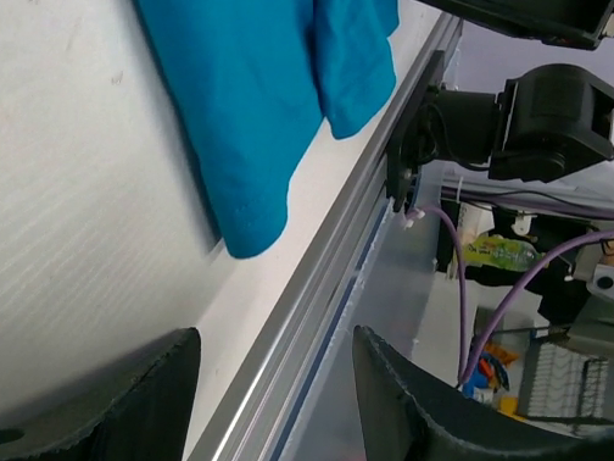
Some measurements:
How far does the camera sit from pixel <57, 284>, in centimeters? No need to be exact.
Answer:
10 centimeters.
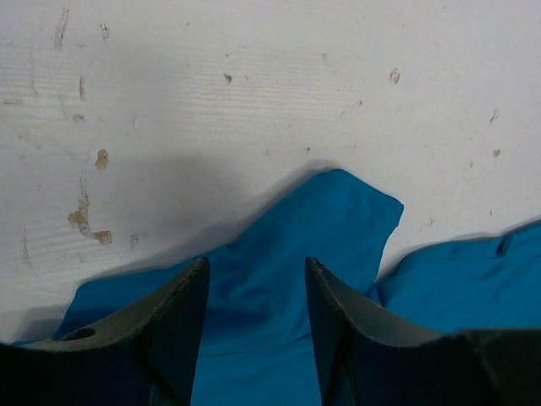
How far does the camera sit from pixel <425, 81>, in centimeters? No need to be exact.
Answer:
20 centimeters.
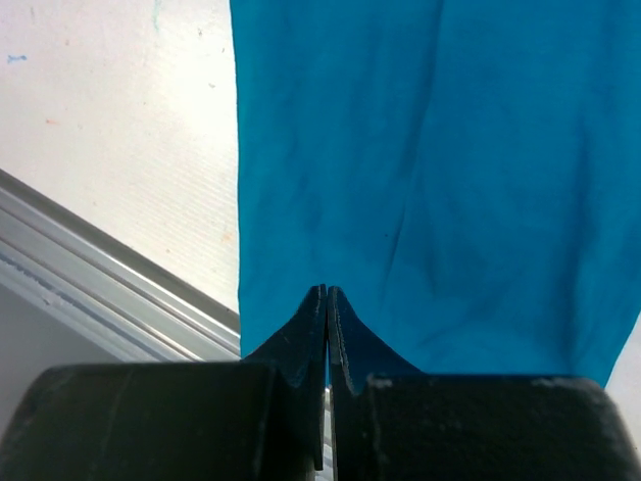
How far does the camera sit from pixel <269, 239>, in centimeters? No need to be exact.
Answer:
22 centimeters.
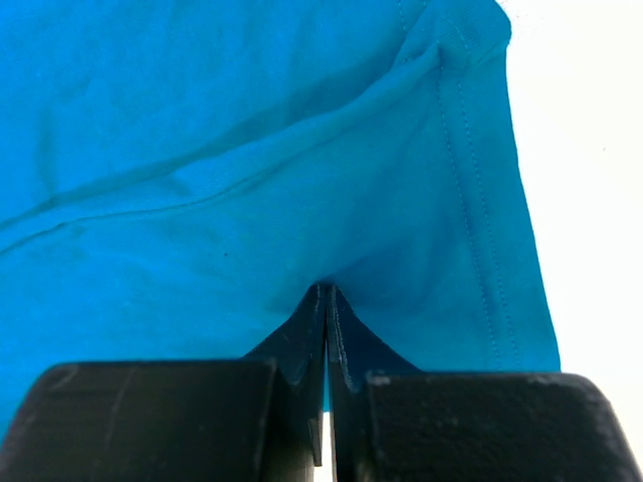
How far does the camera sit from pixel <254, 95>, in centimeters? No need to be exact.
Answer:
13 centimeters.
